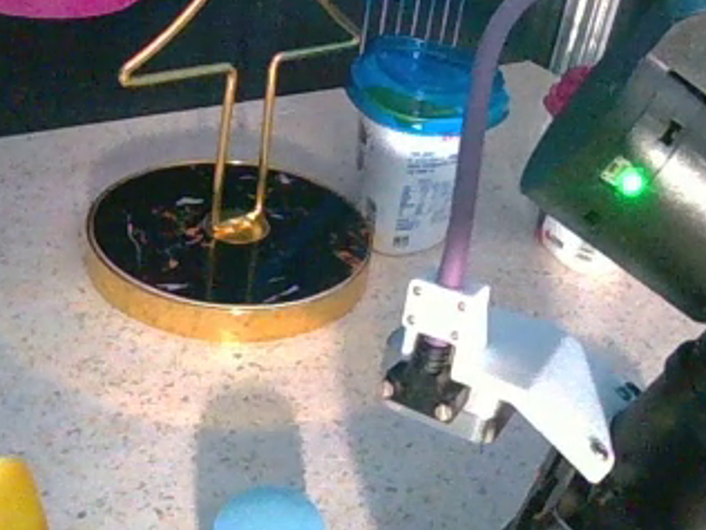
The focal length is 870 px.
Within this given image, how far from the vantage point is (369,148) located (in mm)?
497

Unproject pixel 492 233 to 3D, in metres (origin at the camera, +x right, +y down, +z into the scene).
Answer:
(0.093, -0.021, 0.570)

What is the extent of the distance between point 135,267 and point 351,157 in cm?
22.5

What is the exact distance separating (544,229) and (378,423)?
21.0 centimetres

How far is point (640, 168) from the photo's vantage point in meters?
0.190

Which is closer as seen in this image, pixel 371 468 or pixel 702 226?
pixel 702 226

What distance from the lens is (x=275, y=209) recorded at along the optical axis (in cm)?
51.6

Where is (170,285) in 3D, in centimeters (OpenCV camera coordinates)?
(-8.8, 0.9, 44.3)

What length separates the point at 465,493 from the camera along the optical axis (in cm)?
38.3

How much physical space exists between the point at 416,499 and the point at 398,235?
18.5 cm

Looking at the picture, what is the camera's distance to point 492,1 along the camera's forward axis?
795 mm

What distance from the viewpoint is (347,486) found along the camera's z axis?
0.379 meters

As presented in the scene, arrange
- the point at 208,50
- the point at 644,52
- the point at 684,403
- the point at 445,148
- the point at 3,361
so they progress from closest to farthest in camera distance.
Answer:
the point at 644,52 → the point at 684,403 → the point at 3,361 → the point at 445,148 → the point at 208,50

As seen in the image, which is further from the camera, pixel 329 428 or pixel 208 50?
pixel 208 50

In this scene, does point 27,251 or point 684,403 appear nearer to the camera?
point 684,403

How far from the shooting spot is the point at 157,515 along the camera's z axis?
355 millimetres

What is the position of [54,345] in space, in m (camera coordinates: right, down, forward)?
(-0.137, 0.036, 0.427)

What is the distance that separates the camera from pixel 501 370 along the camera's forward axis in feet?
0.817

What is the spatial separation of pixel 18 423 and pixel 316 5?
0.412 m

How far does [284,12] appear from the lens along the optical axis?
663mm

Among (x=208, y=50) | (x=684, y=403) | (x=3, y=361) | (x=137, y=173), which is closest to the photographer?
(x=684, y=403)

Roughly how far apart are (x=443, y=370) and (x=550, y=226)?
31.3 centimetres

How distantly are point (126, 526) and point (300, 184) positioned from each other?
0.825 feet
